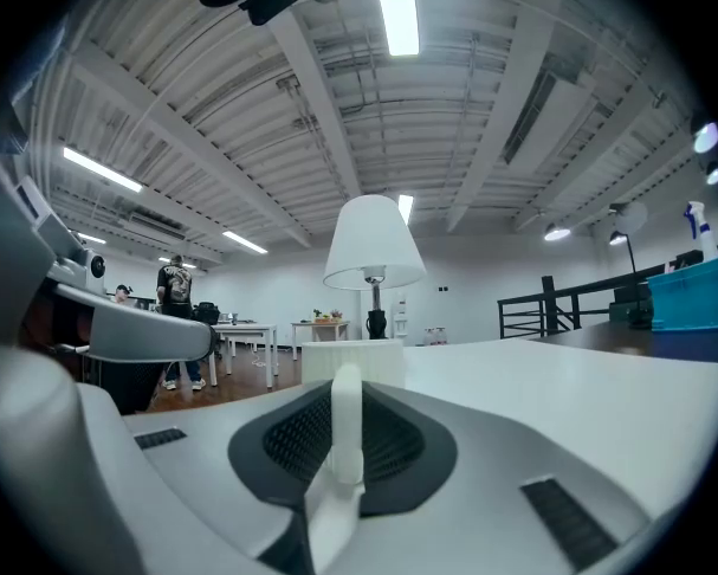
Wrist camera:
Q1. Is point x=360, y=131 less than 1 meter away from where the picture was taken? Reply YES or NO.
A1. NO.

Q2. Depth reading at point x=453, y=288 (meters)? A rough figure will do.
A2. 3.4 meters.

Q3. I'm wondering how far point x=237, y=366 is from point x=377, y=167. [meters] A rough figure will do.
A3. 3.6 meters.

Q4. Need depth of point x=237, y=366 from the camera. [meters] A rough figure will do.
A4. 2.3 meters.

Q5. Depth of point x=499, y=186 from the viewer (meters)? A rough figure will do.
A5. 2.3 meters.

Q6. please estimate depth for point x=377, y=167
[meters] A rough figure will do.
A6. 2.2 meters.

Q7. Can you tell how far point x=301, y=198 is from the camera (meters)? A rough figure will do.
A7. 2.7 meters.

